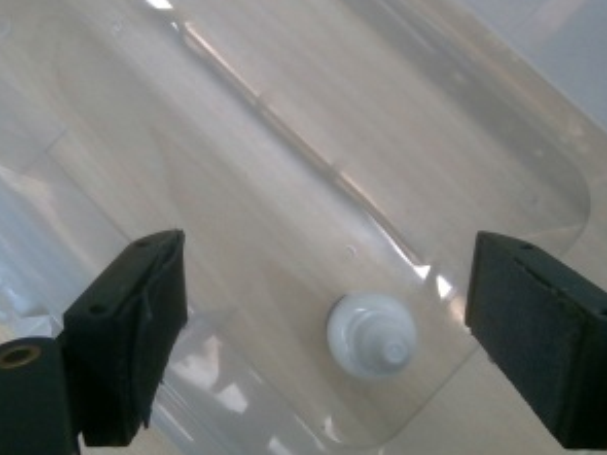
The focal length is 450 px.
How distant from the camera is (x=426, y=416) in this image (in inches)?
8.14

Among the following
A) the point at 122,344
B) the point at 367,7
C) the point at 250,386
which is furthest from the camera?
the point at 367,7

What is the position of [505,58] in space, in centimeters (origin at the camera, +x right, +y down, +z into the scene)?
(10.2, -8.5, 22.9)

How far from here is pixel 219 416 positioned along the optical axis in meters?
0.203

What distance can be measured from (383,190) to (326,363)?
0.086 meters

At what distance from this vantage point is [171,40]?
22.5cm

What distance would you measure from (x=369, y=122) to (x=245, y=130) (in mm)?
61

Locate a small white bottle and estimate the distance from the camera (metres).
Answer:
(371, 334), 0.159 metres

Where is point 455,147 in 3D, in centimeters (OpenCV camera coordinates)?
(7.5, -3.9, 22.3)

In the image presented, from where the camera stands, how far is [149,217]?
214mm

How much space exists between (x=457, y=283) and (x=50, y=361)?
0.616 feet

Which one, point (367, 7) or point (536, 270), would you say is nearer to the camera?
point (536, 270)

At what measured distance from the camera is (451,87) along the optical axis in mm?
226

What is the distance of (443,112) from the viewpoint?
0.225 m

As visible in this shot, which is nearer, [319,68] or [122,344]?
[122,344]

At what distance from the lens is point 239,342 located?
20.8cm

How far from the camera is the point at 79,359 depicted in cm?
6.6

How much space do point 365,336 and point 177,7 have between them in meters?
0.188
